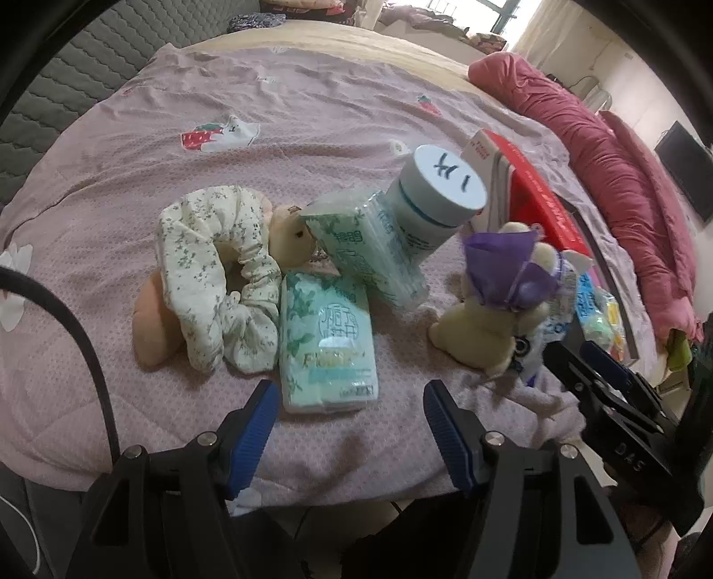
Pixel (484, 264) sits 0.134 meters from the camera.
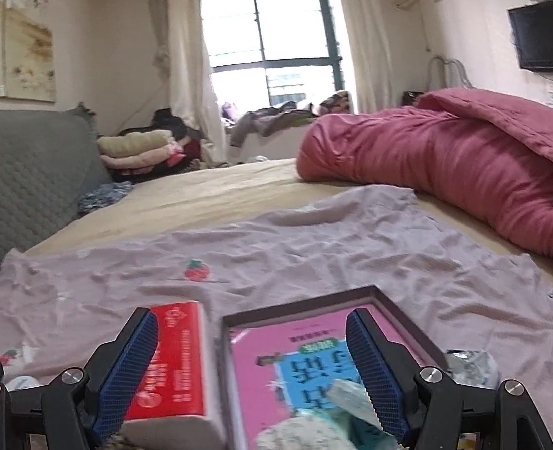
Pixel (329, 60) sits 3.498 meters from the camera.
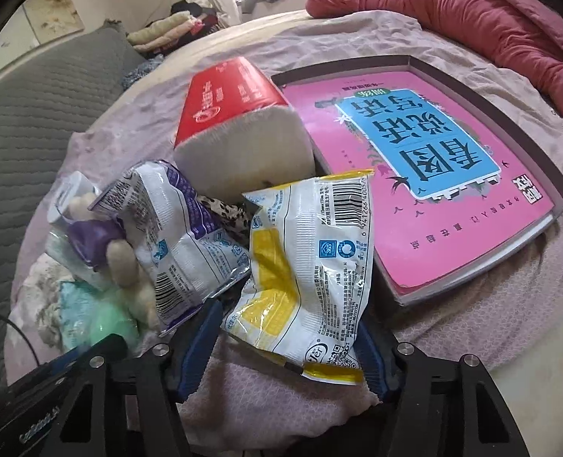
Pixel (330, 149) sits 0.197 meters from the camera.
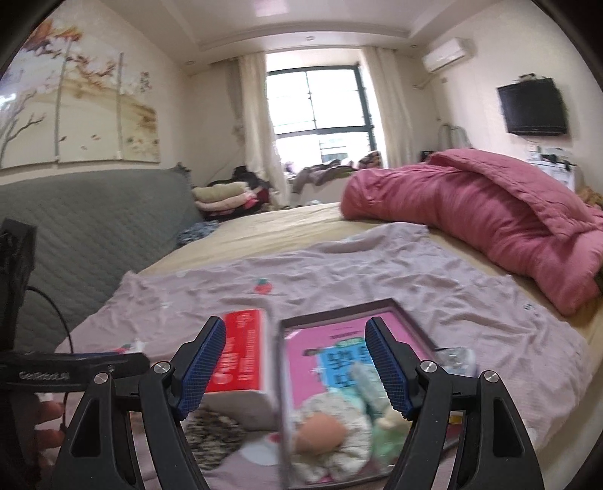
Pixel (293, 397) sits 0.276 meters from the camera.
